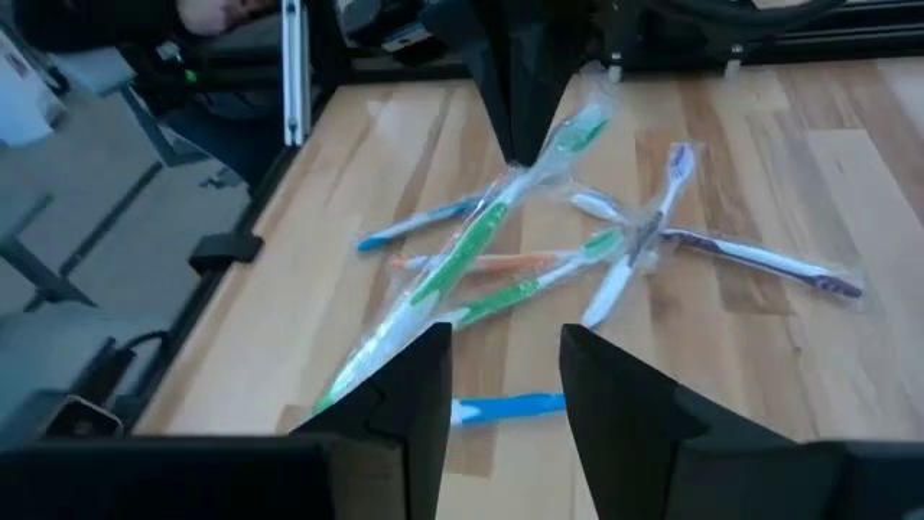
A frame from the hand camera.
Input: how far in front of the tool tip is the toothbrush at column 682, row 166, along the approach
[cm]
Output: Roughly 28.1 centimeters ahead of the tips.
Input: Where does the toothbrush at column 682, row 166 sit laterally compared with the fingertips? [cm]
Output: Close to 16.6 centimeters to the right.
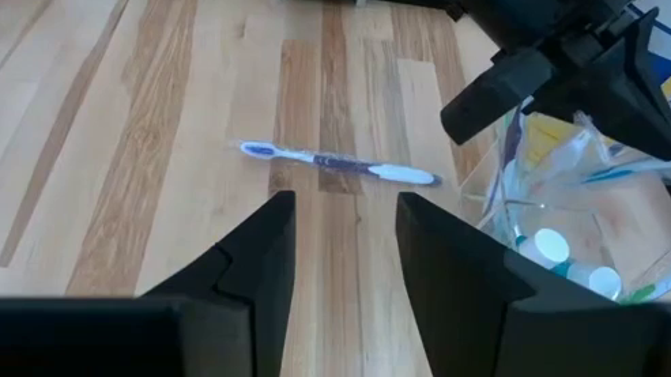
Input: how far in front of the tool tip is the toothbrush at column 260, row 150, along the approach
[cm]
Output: Roughly 26.9 centimeters ahead of the tips.
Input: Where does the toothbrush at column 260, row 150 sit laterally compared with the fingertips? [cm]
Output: Close to 5.0 centimeters to the left.
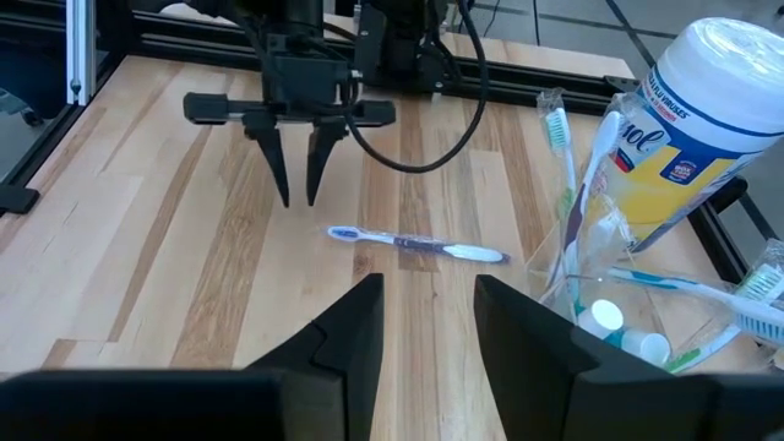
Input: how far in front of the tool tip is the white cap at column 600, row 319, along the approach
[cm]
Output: Roughly 13.6 centimeters ahead of the tips.
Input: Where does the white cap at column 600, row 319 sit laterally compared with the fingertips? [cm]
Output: Close to 13.4 centimeters to the right.
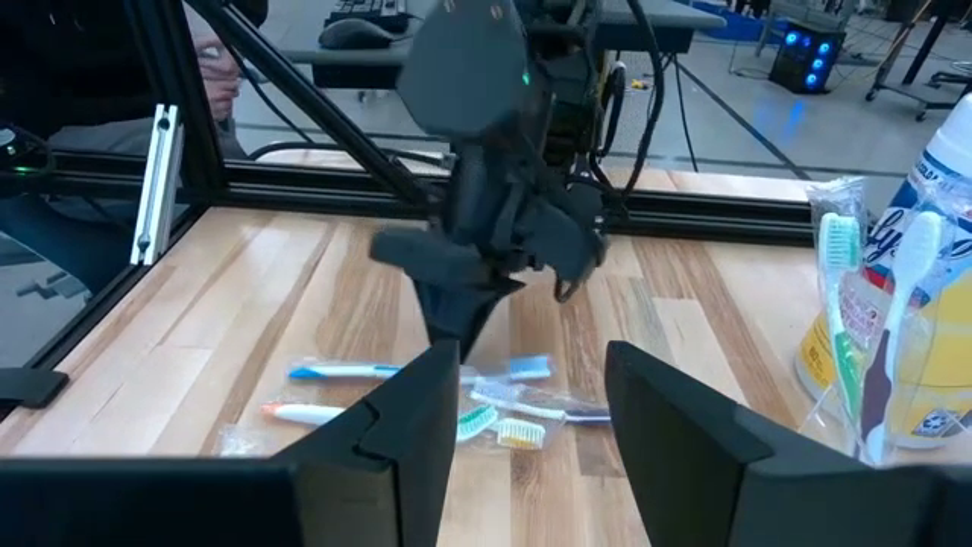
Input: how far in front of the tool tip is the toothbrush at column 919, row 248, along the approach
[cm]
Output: Roughly 10.6 centimeters ahead of the tips.
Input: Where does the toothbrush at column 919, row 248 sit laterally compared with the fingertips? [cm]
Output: Close to 17.7 centimeters to the right.
